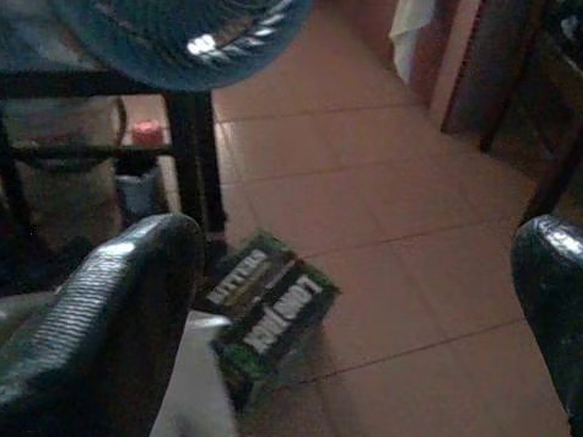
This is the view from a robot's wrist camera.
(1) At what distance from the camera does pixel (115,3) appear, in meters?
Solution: approx. 0.422 meters
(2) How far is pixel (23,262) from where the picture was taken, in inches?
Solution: approx. 35.1 inches
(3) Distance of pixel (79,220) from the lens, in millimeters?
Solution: approx. 1013 millimeters
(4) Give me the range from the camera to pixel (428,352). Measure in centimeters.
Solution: approx. 89.1 centimeters
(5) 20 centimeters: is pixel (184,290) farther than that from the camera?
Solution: no
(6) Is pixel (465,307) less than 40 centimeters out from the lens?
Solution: no
